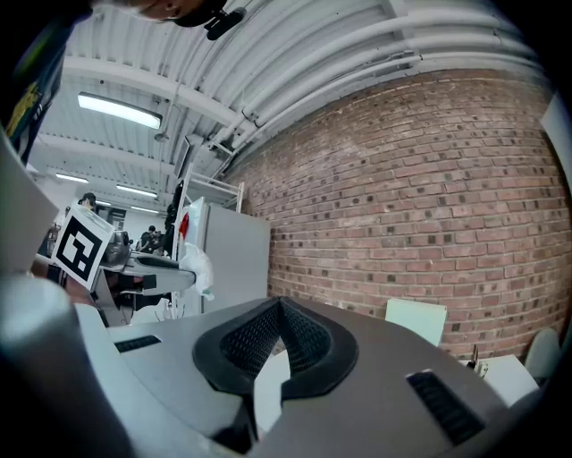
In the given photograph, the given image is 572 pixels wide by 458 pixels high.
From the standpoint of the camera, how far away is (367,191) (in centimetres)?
66.4

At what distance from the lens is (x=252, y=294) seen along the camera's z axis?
2.844 feet

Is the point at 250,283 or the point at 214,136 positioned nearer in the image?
the point at 250,283

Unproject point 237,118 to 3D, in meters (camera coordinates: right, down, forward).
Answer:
(-0.466, -1.084, 1.060)

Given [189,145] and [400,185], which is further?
[189,145]

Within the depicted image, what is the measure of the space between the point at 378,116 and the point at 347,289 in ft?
3.637

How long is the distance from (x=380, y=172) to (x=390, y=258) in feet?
1.520

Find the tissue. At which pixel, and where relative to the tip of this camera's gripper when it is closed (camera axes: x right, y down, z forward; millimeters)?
(198, 264), offset (-121, -1, 72)

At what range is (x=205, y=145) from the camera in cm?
147.8

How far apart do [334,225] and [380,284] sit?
15.84 inches

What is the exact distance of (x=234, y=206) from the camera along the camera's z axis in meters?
1.603

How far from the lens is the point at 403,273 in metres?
0.498

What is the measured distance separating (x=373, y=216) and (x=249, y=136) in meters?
1.410

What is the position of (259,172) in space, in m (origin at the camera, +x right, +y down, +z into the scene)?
(-0.275, -0.620, 1.385)

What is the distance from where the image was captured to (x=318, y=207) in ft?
2.827

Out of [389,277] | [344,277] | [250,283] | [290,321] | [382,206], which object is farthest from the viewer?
[250,283]

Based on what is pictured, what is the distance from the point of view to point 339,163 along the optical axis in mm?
799

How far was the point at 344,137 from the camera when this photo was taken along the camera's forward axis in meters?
0.787
